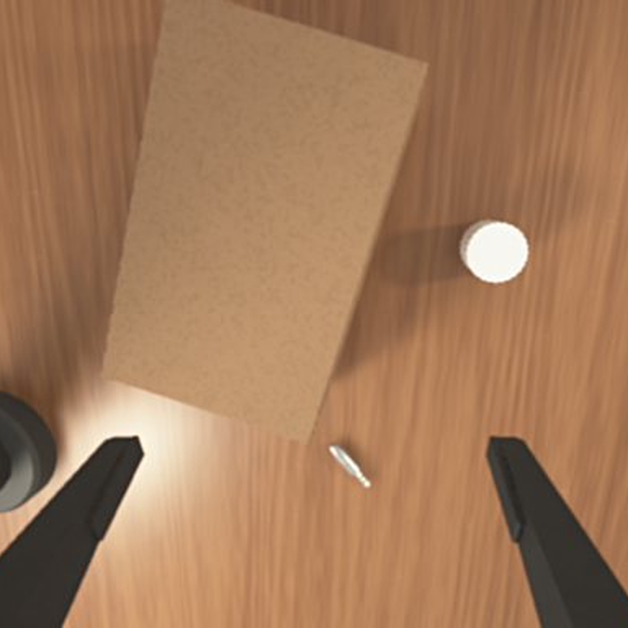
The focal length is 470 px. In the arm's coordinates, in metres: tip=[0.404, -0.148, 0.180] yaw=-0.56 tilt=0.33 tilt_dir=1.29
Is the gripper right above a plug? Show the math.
Plug: pixel (347, 462)
Spot straight below the gripper: (367, 293)
Gap right in the image ~ -0.013 m
Gap up in the image ~ -0.113 m
Image right, in the arm's axes = (cos(yaw), sin(yaw)) = (cos(-0.56), sin(-0.56)) = (0.847, -0.531)
Image up, in the arm's axes = (-sin(yaw), cos(yaw)) = (0.531, 0.847)
Move = gap right * image right + gap up * image up = -0.013 * (0.847, -0.531) + (-0.113) * (0.531, 0.847) = (-0.071, -0.089) m
New position = tip + move = (0.404, -0.148) + (-0.071, -0.089) = (0.333, -0.237) m
Length of the move = sqrt((-0.071)**2 + (-0.089)**2) = 0.114 m
Lined up (within 0.02 m)? 0.114 >= 0.02, so no
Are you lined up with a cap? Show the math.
Cap: pixel (494, 251)
Spot straight below the gripper: (367, 293)
Gap right in the image ~ 0.069 m
Gap up in the image ~ 0.030 m
Image right, in the arm's axes = (cos(yaw), sin(yaw)) = (cos(-0.56), sin(-0.56)) = (0.847, -0.531)
Image up, in the arm's axes = (-sin(yaw), cos(yaw)) = (0.531, 0.847)
Move = gap right * image right + gap up * image up = 0.069 * (0.847, -0.531) + 0.030 * (0.531, 0.847) = (0.074, -0.011) m
New position = tip + move = (0.404, -0.148) + (0.074, -0.011) = (0.478, -0.159) m
Length of the move = sqrt(0.074**2 + (-0.011)**2) = 0.075 m
Lined up (within 0.02 m)? 0.075 >= 0.02, so no
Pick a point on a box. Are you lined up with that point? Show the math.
Box: pixel (255, 211)
Spot straight below the gripper: (367, 293)
Gap right in the image ~ -0.045 m
Gap up in the image ~ 0.052 m
Image right, in the arm's axes = (cos(yaw), sin(yaw)) = (cos(-0.56), sin(-0.56)) = (0.847, -0.531)
Image up, in the arm's axes = (-sin(yaw), cos(yaw)) = (0.531, 0.847)
Move = gap right * image right + gap up * image up = -0.045 * (0.847, -0.531) + 0.052 * (0.531, 0.847) = (-0.011, 0.068) m
New position = tip + move = (0.404, -0.148) + (-0.011, 0.068) = (0.393, -0.080) m
Length of the move = sqrt((-0.011)**2 + 0.068**2) = 0.069 m
Lined up (within 0.02 m)? 0.069 >= 0.02, so no
